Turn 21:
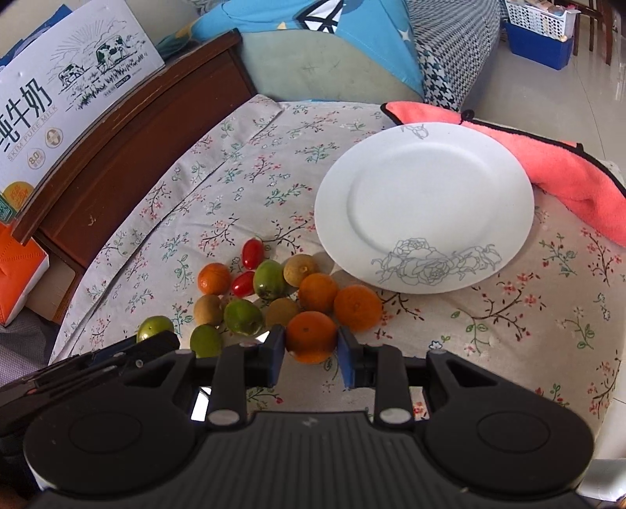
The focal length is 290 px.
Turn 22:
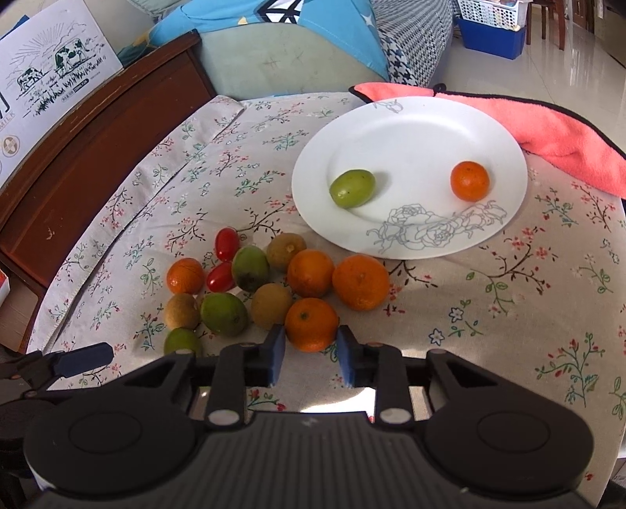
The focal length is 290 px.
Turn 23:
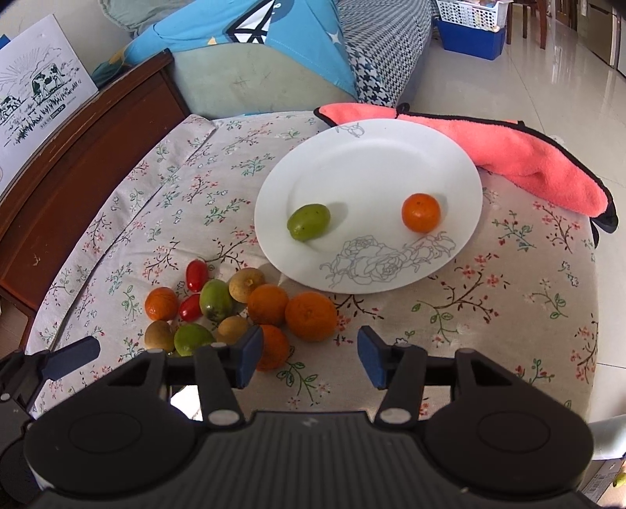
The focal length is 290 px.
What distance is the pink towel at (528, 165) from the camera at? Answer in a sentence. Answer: The pink towel at (528, 165) appears at a camera distance of 20 cm.
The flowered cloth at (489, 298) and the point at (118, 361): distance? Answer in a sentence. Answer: A straight line from the flowered cloth at (489, 298) to the point at (118, 361) would be 33 cm long.
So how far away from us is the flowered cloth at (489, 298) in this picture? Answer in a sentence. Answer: The depth of the flowered cloth at (489, 298) is 18 cm.
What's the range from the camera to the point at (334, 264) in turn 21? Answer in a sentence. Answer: The camera is separated from the point at (334, 264) in turn 21 by 24 cm.
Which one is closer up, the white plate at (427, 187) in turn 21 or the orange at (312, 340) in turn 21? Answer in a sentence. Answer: Between the white plate at (427, 187) in turn 21 and the orange at (312, 340) in turn 21, the lens is nearest to the orange.
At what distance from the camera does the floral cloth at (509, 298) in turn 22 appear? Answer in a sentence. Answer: The distance between the camera and the floral cloth at (509, 298) in turn 22 comes out to 15 cm.
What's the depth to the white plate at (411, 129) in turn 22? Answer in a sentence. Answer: In camera coordinates, the white plate at (411, 129) in turn 22 has a depth of 25 cm.
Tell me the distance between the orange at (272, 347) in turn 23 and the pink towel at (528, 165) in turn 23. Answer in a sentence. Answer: The segment joining the orange at (272, 347) in turn 23 and the pink towel at (528, 165) in turn 23 has a length of 27 cm.
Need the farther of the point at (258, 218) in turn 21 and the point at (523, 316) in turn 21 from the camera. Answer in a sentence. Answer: Of the pair the point at (258, 218) in turn 21 and the point at (523, 316) in turn 21, the one farther out is the point at (258, 218) in turn 21.
